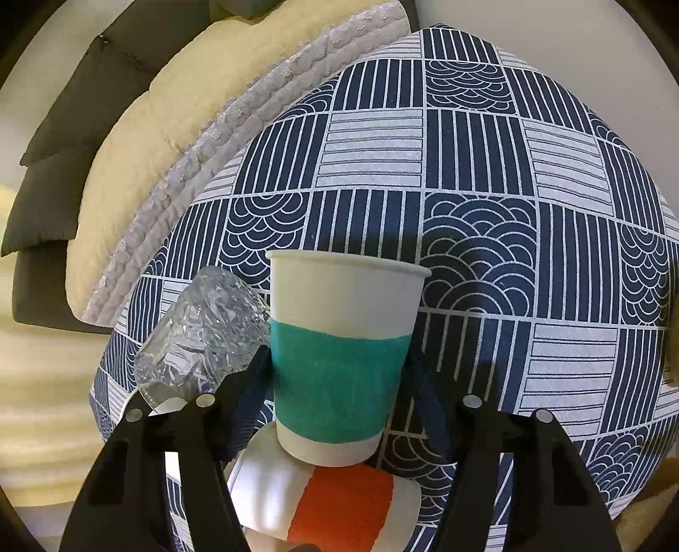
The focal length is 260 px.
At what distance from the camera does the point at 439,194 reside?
0.484 feet

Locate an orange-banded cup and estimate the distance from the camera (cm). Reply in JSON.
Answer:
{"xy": [335, 505], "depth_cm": 8.8}

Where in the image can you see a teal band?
(339, 369)

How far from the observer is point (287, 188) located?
18.4cm

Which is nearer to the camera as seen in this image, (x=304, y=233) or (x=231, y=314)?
(x=231, y=314)

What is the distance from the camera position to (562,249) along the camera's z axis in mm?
117

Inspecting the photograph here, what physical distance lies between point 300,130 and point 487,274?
0.581 ft

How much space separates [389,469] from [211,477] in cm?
12.8

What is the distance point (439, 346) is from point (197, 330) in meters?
0.13

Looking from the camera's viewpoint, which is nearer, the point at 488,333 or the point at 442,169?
the point at 488,333

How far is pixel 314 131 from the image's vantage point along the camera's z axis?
185 millimetres

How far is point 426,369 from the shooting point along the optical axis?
0.09m

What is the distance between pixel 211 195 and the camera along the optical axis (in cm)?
21.0

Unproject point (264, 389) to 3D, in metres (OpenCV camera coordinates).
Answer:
(-0.031, 0.043, 0.098)

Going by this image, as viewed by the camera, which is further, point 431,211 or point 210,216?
point 210,216

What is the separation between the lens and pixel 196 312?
114 millimetres

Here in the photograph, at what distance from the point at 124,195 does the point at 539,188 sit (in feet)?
2.16

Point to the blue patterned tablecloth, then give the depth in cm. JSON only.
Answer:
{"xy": [467, 191], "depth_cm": 14.2}

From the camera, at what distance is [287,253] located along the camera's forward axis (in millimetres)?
90

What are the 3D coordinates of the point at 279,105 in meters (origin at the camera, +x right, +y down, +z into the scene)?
(-0.125, -0.366, 0.438)

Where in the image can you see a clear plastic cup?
(203, 331)
